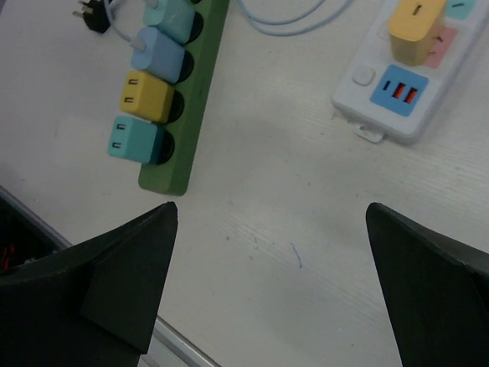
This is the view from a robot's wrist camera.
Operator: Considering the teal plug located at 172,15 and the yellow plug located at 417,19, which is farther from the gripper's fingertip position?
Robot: the teal plug
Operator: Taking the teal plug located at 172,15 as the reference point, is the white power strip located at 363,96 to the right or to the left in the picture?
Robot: right
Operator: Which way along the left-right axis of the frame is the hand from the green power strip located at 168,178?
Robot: right
